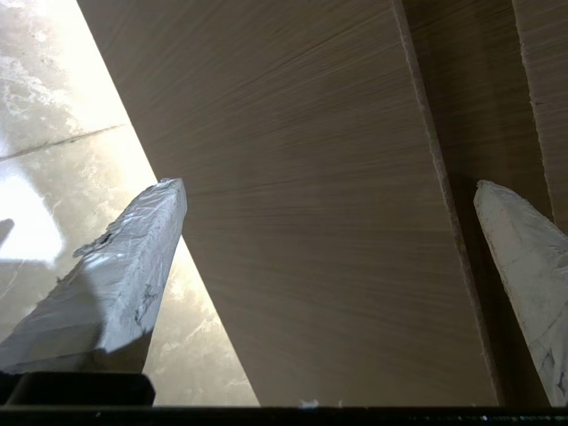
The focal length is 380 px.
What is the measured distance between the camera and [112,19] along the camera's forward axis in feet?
0.891

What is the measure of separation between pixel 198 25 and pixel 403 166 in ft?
0.437

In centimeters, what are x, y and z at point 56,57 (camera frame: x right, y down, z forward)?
(-28.1, -19.2, 48.1)

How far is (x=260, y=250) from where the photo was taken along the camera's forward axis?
24.7 centimetres

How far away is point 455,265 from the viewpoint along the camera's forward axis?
14.0 centimetres

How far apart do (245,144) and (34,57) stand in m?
0.407

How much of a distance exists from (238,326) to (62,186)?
30.4cm

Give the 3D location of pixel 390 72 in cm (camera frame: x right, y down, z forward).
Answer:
(3.6, -4.7, 12.7)

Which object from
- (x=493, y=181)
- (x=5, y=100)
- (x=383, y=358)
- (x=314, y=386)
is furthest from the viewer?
(x=5, y=100)

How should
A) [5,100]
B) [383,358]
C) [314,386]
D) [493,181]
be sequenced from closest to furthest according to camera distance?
[493,181], [383,358], [314,386], [5,100]

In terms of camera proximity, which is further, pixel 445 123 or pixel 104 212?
pixel 104 212

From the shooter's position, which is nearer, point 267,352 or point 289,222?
point 289,222

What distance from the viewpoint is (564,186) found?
0.104 meters

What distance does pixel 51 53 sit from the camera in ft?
1.568

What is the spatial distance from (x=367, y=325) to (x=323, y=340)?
0.047 metres

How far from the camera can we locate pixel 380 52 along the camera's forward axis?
0.417 ft

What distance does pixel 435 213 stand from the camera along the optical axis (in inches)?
5.42

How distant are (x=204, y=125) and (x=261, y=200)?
59 mm

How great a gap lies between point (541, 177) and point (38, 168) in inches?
20.23

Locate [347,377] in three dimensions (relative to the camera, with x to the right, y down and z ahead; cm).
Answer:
(3.9, 10.1, 23.0)

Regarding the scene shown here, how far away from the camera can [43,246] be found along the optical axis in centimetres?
46.5

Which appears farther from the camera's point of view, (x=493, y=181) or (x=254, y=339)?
(x=254, y=339)

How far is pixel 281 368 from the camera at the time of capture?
298 mm
